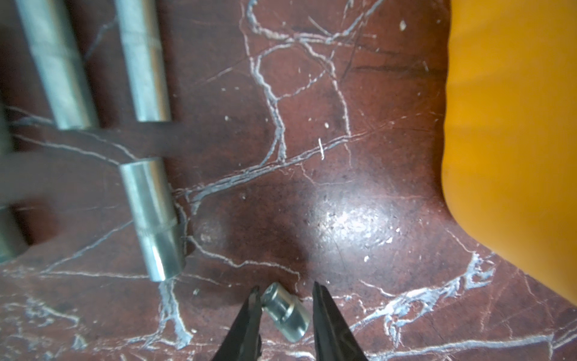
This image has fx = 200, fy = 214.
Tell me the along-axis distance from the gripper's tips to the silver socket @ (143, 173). About 0.008 meters.
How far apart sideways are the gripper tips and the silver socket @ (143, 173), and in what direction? 0.056 meters to the left.
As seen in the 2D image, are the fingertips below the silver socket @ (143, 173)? Yes.
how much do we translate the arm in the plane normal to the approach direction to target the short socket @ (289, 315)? 0.001 meters to the right, 0.011 meters down.
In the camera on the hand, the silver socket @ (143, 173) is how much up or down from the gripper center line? 0.055 meters up.
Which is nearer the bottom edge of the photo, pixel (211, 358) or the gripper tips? Pixel (211, 358).
